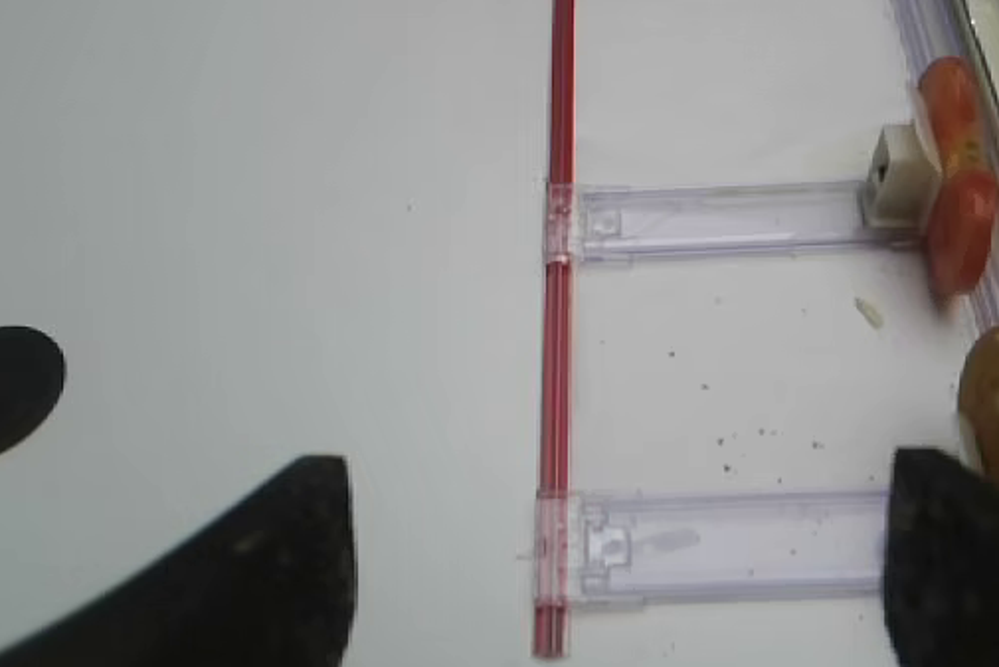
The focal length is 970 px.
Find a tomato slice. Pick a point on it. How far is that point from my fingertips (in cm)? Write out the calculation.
Where the fingertips would meet: at (621, 519), depth ≈ 12.1 cm
Tomato slice: at (964, 210), depth ≈ 34.0 cm
Forward = object depth - fingertip depth = 34.0 - 12.1 = 21.9 cm
Right of the fingertips ≈ 12.2 cm
Down from the fingertips ≈ -5.8 cm
Total distance = √(forward² + right² + down²) = √(21.9² + 12.2² + (-5.8)²) = 25.7 cm
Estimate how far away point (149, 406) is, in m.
0.38
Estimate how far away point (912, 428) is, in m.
0.35
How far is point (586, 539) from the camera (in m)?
0.34
